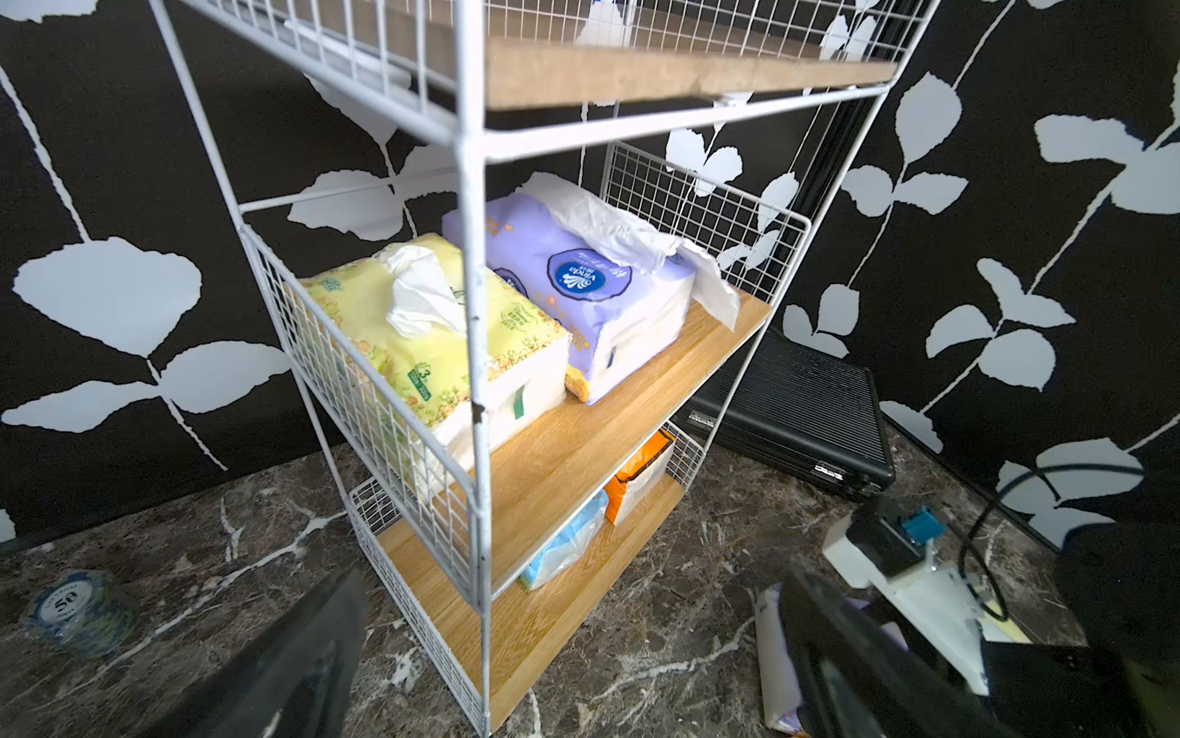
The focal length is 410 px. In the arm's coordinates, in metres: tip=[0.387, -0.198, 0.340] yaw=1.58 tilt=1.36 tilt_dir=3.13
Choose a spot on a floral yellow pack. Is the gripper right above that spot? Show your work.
Floral yellow pack: at (420, 365)
Going straight down, the gripper lands: below the picture
Error right in the picture: about -0.066 m
Error up in the picture: about 0.093 m
Picture right, in the arm's axes = (cos(yaw), sin(yaw)) = (cos(1.58), sin(1.58)) = (-0.009, 1.000)
Picture up, in the arm's axes = (-sin(yaw), cos(yaw)) = (-1.000, -0.009)
Move = error right * picture right + error up * picture up = -0.066 * (-0.009, 1.000) + 0.093 * (-1.000, -0.009) = (-0.092, -0.067) m
Target = tip + move = (0.387, -0.198) + (-0.092, -0.067) = (0.295, -0.265) m
Length of the move = sqrt((-0.092)^2 + (-0.067)^2) = 0.114 m
Lined up (within 0.02 m)? 0.114 >= 0.02, so no
